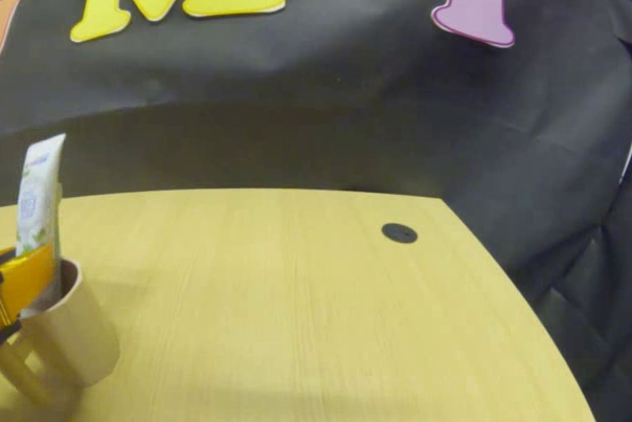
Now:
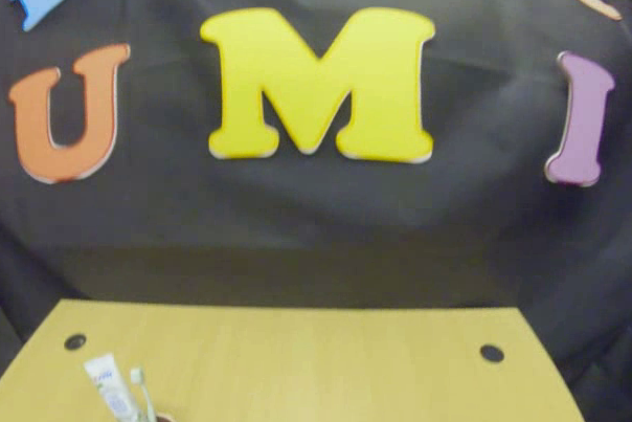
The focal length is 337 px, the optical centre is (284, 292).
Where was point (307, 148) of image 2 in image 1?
[155, 17]
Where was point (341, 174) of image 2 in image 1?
[190, 34]
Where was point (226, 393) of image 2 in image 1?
hidden
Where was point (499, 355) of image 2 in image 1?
[409, 235]
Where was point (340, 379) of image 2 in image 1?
[176, 249]
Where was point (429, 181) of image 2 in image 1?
[285, 29]
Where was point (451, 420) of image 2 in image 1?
[321, 297]
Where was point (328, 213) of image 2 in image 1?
[174, 73]
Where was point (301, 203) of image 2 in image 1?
[148, 68]
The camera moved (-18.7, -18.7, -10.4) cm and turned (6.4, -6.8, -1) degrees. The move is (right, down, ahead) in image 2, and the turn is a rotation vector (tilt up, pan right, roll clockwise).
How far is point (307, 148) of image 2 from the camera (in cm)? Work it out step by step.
Same point in image 1: (155, 17)
Lens distortion: too large to triangulate
Depth by eye ≈ 49.6 cm
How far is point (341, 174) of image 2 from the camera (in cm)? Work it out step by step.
Same point in image 1: (190, 34)
Lens distortion: too large to triangulate
Depth by eye ≈ 51.6 cm
